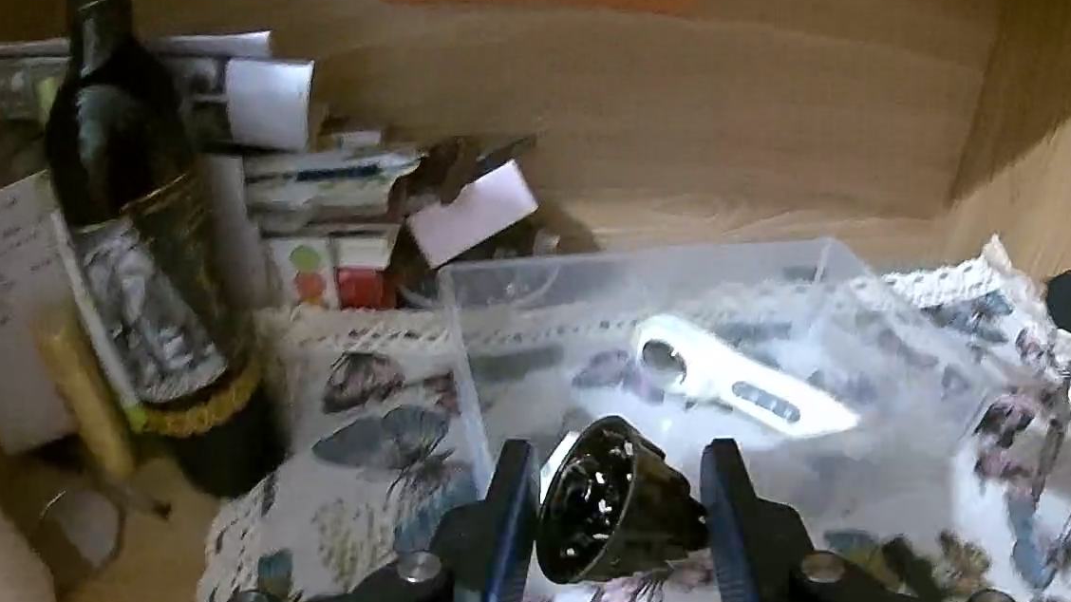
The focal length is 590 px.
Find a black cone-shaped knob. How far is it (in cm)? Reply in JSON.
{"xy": [612, 514], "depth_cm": 10.9}
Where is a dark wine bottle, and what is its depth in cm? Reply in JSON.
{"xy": [139, 230], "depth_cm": 15.8}
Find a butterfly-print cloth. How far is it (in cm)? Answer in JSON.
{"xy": [1049, 535], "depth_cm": 26.0}
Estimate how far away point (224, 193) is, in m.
0.214
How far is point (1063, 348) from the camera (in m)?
0.152
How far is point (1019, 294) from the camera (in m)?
0.433
